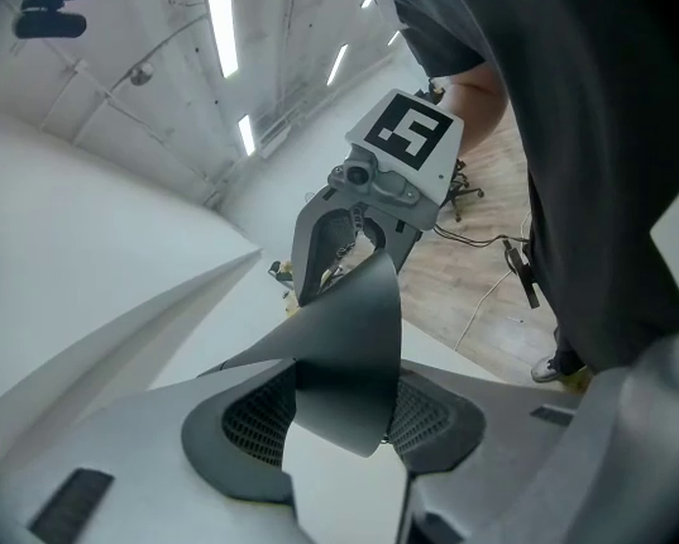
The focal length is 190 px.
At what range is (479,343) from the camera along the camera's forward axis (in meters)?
1.02

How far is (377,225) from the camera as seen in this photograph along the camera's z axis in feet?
0.51

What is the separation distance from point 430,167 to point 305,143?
18.025 ft

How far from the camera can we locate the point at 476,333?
1.08 meters

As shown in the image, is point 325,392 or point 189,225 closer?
point 325,392

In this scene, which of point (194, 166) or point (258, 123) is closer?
point (194, 166)

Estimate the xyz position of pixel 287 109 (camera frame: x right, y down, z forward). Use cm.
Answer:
(-125.3, -395.3, 368.5)

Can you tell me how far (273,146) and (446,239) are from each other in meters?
4.74

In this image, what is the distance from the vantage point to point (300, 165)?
14.971 feet

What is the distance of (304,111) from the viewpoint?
13.305ft

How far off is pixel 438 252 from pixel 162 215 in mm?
2561

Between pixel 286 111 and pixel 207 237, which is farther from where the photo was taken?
pixel 286 111

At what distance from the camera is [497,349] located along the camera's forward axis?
0.90 metres

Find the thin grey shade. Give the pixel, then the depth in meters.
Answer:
(348, 349), 0.095 meters

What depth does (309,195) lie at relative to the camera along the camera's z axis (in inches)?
190.28

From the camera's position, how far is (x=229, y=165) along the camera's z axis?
12.084 feet

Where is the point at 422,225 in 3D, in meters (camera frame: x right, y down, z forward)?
(0.067, -0.037, 0.145)

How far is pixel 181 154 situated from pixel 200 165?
651 millimetres
